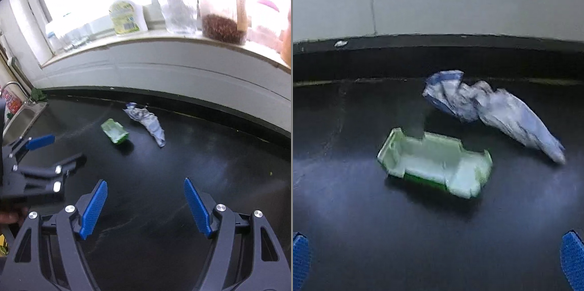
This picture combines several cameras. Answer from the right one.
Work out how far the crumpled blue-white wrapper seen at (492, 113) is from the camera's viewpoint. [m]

It's 0.252 meters away.

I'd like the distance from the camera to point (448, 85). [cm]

Around 24.5 centimeters.

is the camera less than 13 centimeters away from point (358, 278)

No.

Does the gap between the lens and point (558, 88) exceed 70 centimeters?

No.

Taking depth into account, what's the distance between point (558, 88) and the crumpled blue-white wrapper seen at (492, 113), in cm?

Just about 9.9 centimeters.

